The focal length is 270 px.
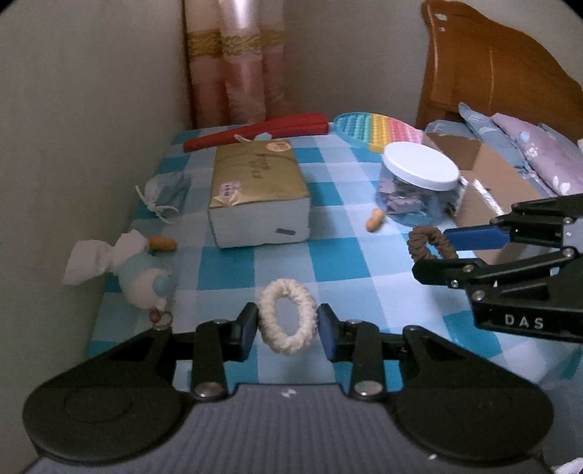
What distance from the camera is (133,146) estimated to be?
307mm

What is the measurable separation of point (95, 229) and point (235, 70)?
44.5 cm

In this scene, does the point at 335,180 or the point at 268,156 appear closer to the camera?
the point at 268,156

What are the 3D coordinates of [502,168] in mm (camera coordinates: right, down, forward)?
(335, -119, 317)

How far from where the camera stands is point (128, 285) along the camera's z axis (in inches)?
7.51

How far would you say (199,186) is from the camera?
1.151ft

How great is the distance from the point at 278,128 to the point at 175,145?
195 mm

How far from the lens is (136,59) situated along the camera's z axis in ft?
0.897

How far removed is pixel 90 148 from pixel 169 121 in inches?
10.98

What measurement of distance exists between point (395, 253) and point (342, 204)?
0.093 meters

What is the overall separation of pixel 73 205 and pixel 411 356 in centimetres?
26.7

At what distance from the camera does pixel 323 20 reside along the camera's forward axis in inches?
32.23

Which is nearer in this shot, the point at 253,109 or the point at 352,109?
the point at 253,109

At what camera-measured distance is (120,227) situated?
278 millimetres

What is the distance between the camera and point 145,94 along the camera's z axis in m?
0.326

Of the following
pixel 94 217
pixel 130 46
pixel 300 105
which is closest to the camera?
pixel 94 217

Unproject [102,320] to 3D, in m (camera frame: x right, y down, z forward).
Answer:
(-0.175, 0.072, 0.203)

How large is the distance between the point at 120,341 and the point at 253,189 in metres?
0.181

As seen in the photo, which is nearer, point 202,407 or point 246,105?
point 202,407

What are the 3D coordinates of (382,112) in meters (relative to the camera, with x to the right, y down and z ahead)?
(0.439, -0.625, 1.126)

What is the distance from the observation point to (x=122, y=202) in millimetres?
284

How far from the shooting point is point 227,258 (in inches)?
10.28

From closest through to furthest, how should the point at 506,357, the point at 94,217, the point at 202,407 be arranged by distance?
the point at 202,407
the point at 506,357
the point at 94,217
